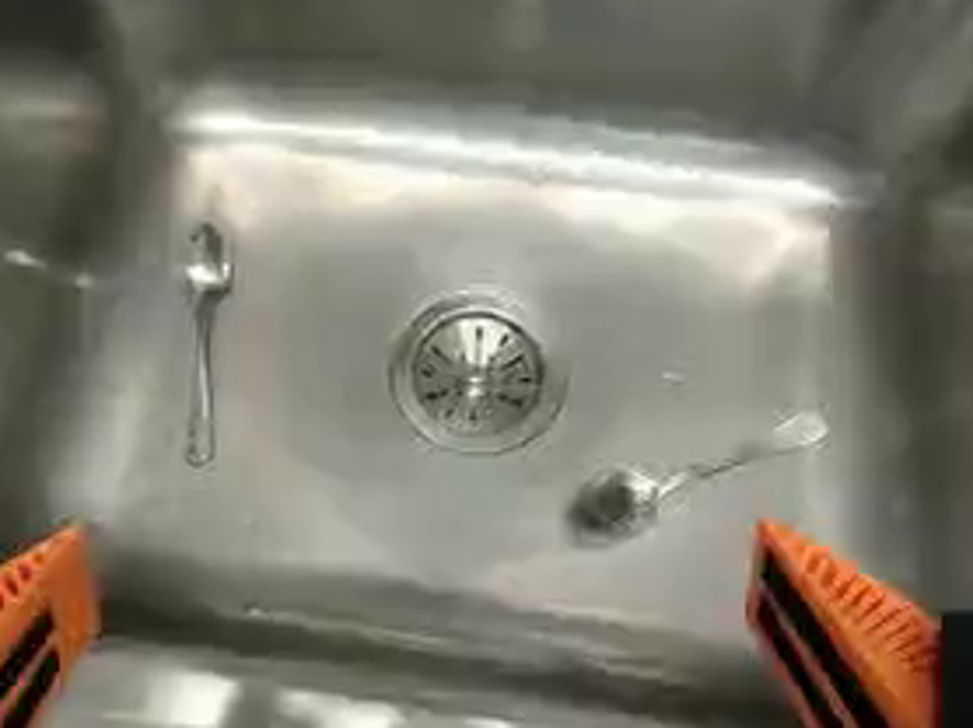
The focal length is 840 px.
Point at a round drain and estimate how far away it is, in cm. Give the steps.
Position in the image: (470, 376)
Opposite edges: (424, 310), (516, 442)
Size in the image = √((516 - 424)² + (442 - 310)²) = 161 px
Actual size ≈ 10.6 cm
Distance = focal length · actual size / size in the image = 840 · 10.6 / 161 = 55.3 cm
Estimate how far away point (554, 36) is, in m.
0.521
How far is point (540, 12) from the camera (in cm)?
50.7
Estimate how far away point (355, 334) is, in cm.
55.1
